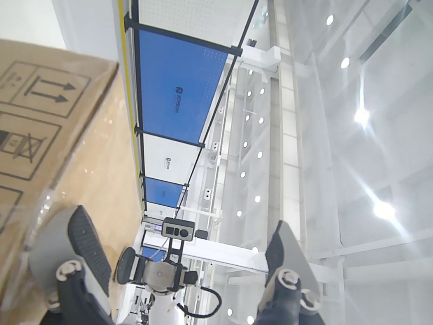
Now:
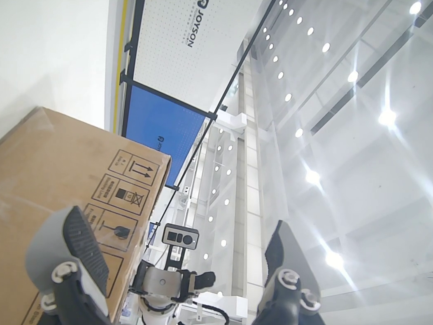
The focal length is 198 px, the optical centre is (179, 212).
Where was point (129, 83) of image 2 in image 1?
[135, 27]
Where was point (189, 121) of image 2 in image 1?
[212, 64]
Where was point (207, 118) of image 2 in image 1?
[230, 56]
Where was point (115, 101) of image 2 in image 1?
[124, 53]
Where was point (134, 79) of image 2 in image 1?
[141, 21]
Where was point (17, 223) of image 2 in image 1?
out of view
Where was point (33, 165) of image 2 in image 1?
out of view
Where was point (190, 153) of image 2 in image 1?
[214, 102]
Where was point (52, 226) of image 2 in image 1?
moved
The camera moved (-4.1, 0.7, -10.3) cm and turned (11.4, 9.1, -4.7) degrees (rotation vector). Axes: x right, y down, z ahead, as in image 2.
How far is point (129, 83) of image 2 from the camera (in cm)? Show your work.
Match in image 1: (135, 27)
Lens distortion: too large to triangulate
Depth by eye ≈ 214.4 cm
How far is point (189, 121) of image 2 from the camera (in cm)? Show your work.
Match in image 1: (212, 64)
Lens distortion: too large to triangulate
Depth by eye ≈ 237.7 cm
